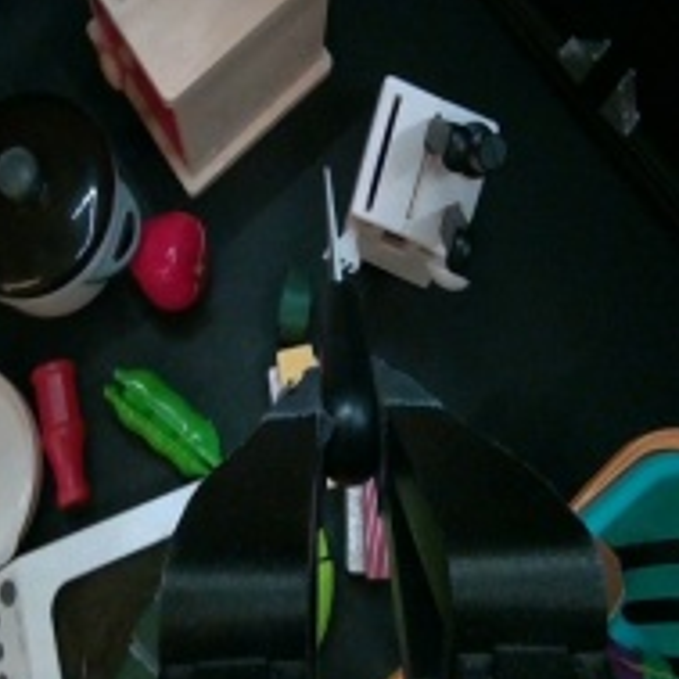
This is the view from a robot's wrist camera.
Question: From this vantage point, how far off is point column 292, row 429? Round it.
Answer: 4 in

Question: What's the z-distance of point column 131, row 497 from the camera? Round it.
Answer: 16 in

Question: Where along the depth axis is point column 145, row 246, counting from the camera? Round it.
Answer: 15 in

